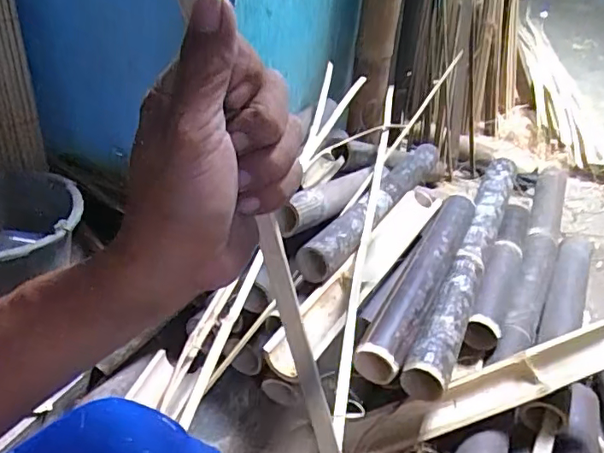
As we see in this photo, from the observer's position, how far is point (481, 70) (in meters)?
1.78

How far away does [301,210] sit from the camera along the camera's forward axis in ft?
2.78

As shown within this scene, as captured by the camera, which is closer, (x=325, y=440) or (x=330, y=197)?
(x=325, y=440)

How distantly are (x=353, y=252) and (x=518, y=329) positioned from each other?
0.31 m

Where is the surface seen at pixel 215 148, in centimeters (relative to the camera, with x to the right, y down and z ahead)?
(-3.8, -3.4, 23.8)

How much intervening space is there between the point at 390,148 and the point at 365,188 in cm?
23.4

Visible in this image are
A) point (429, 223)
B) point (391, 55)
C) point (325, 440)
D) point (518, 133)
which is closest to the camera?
point (325, 440)

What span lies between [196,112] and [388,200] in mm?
800

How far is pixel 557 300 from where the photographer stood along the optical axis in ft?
3.31

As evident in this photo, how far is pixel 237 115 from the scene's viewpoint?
25.6 centimetres

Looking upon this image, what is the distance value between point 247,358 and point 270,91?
2.204ft

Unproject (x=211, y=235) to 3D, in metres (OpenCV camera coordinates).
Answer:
(-0.043, 0.004, 0.256)

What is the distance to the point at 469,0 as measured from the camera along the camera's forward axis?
1542 millimetres

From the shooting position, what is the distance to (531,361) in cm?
79.7

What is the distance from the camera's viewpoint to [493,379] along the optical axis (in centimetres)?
80.1

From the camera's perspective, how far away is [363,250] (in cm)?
87.8

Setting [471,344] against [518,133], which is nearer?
[471,344]

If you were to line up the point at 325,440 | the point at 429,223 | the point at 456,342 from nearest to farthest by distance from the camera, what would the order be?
the point at 325,440 < the point at 456,342 < the point at 429,223

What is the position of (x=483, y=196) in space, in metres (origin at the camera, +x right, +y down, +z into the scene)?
(0.364, -0.061, 1.136)

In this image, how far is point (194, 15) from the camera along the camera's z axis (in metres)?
0.25

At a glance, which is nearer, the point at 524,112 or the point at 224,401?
the point at 224,401

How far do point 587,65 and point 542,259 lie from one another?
1.90 meters

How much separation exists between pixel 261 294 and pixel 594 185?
1150 millimetres
